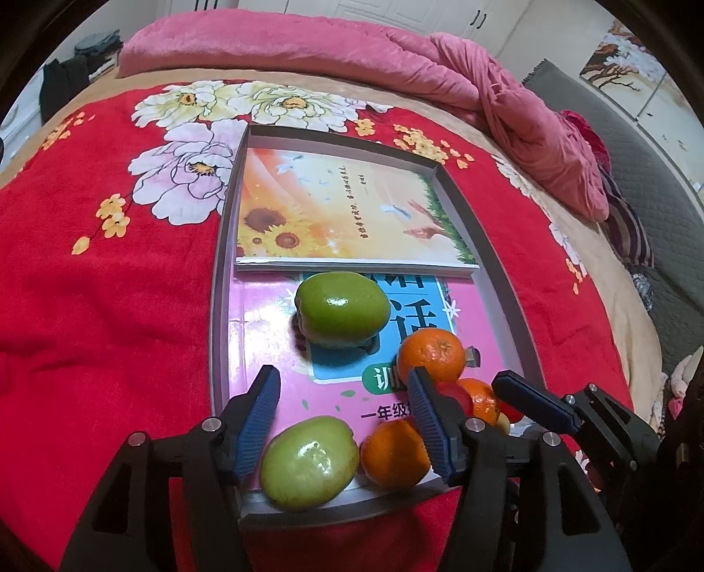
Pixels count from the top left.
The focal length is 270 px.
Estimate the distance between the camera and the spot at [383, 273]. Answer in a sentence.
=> The camera sees the spot at [383, 273] at a depth of 8.1 inches.
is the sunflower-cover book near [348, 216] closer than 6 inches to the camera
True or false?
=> False.
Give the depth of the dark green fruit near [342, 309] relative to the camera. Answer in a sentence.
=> The image puts the dark green fruit near [342, 309] at a depth of 5.5 inches.
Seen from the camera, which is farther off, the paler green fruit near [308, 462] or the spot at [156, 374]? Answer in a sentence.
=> Given the paler green fruit near [308, 462] and the spot at [156, 374], the farther one from the lens is the spot at [156, 374].
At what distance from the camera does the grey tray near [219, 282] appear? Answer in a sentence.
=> In this image, the depth of the grey tray near [219, 282] is roughly 5.4 inches.
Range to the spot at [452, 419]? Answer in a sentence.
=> The distance from the camera to the spot at [452, 419] is 3.1 inches.
